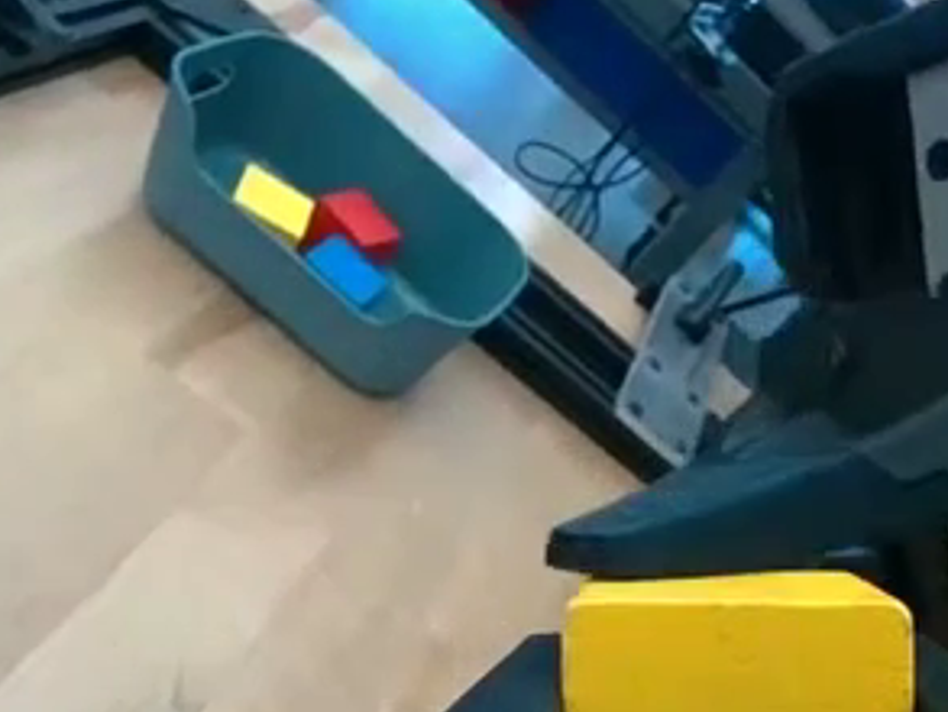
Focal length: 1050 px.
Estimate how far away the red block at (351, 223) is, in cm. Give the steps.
Actual size ≈ 3.9 cm
Edge pixels: (315, 215), (400, 234)
Size in pixels = √((400 − 315)² + (234 − 215)²) = 87 px
Distance = focal length × actual size ÷ size in pixels = 1050 × 3.9 ÷ 87 = 47.1 cm
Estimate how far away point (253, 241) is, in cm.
40.9
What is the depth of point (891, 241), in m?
0.18
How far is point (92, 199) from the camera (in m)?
0.41
